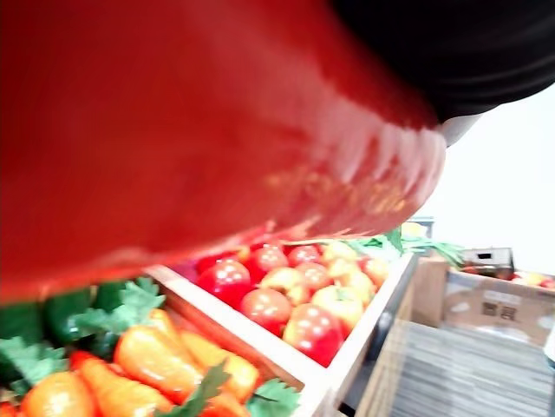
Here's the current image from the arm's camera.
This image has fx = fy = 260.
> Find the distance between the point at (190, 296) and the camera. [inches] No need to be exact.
~12 in
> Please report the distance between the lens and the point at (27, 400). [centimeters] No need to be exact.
~18 cm
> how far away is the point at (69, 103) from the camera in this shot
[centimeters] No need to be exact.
~5 cm
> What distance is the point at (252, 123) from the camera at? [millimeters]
~69 mm
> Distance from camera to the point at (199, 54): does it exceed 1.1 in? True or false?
true
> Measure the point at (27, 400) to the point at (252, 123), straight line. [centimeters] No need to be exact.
~26 cm
